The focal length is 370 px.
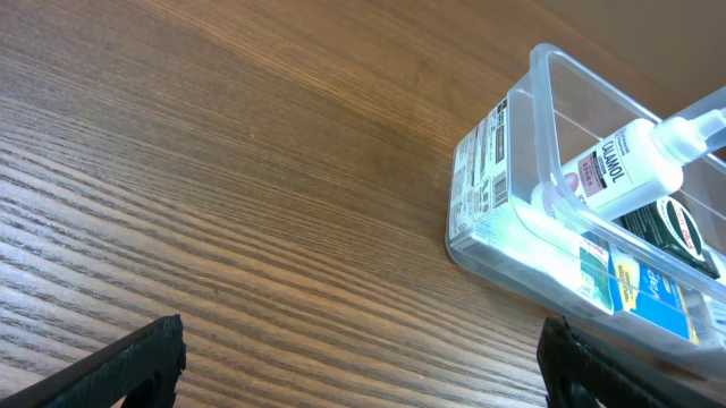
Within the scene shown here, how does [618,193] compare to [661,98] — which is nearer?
[618,193]

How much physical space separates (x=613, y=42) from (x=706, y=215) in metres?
0.39

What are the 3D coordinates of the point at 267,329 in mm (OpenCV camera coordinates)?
(-47, 60, 178)

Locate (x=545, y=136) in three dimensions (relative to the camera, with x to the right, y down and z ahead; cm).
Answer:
(8.9, -3.3, 17.9)

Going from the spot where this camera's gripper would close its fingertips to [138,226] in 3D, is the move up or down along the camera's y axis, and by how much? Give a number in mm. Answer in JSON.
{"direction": "up", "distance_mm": 23}

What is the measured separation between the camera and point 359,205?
235 mm

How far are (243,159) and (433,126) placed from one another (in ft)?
0.53

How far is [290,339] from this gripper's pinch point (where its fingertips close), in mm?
97

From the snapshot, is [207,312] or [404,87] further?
[404,87]

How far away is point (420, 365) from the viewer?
0.669 ft

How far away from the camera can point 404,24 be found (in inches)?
14.08

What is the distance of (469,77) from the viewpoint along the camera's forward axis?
0.36 metres

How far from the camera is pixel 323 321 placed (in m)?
0.19

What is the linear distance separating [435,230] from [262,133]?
130 millimetres

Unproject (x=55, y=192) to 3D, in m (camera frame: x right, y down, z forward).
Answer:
(-0.139, -0.006, 0.164)

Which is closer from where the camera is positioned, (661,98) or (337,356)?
(337,356)

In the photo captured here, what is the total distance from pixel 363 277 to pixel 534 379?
132mm

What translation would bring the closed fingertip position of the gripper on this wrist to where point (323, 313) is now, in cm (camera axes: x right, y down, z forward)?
(-2.0, 2.4, 9.8)

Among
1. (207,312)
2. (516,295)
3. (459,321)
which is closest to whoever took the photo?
(207,312)

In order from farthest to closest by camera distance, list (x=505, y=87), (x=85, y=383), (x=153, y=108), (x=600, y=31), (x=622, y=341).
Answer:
(x=600, y=31)
(x=505, y=87)
(x=622, y=341)
(x=153, y=108)
(x=85, y=383)

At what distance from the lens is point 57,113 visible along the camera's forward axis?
0.590ft

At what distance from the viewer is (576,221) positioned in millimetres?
170

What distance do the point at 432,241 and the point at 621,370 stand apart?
182 mm

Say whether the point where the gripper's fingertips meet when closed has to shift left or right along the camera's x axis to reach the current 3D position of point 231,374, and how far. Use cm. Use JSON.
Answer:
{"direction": "left", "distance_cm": 5.8}

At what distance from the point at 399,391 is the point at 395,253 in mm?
78

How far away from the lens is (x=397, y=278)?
22.3 centimetres

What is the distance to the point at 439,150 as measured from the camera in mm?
294
